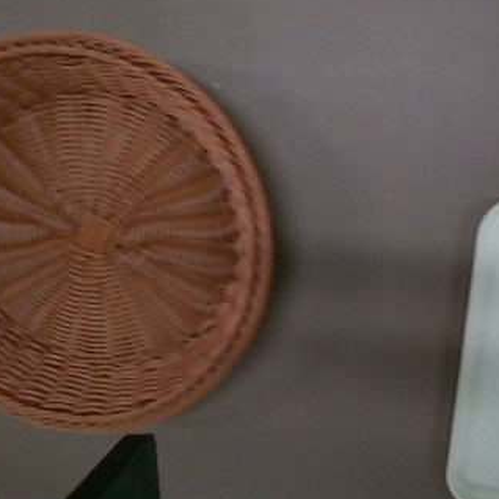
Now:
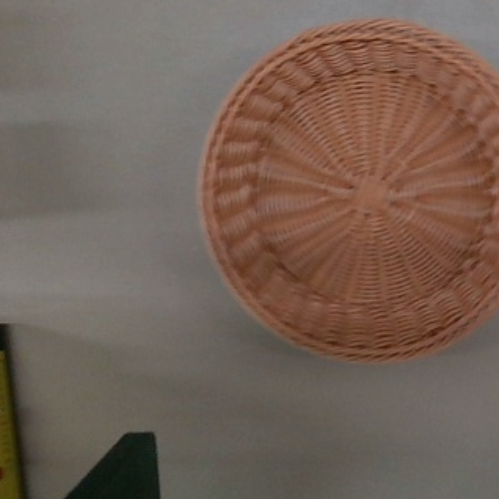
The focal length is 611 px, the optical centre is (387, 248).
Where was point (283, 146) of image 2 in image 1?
[2, 167]
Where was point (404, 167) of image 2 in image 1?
[136, 207]
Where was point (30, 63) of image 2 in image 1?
out of view
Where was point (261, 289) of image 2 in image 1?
out of view
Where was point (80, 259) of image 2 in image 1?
out of view
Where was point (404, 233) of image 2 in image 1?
[133, 282]
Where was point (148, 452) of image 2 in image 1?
on the gripper
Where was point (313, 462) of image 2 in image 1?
out of view
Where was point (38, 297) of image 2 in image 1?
out of view
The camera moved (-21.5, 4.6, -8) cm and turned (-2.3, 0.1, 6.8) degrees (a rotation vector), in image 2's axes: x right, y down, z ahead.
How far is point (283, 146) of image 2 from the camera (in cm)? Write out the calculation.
In image 1: (2, 167)
Lens distortion: small
With the camera's turn undone = (2, 167) rotated by (2.3, -0.1, -6.8) degrees = (-10, 188)
Disparity in x = -10 - 283 = -293 px
Pixels from centre = -10 - 387 = -397 px
Depth = (focal length × move right - pixels from centre × move ahead) / disparity = (611 × (-21.5) - (-397) × (-8)) / (-293) = (-13136.5 - 3176) / (-293) = -16312.5 / (-293) = 55.7 cm
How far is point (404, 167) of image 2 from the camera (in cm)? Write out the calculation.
In image 1: (136, 207)
Lens distortion: small
With the camera's turn undone = (136, 207) rotated by (2.3, -0.1, -6.8) degrees = (130, 213)
Disparity in x = 130 - 404 = -274 px
Pixels from centre = 130 - 387 = -257 px
Depth = (focal length × move right - pixels from centre × move ahead) / disparity = (611 × (-21.5) - (-257) × (-8)) / (-274) = (-13136.5 - 2056) / (-274) = -15192.5 / (-274) = 55.4 cm
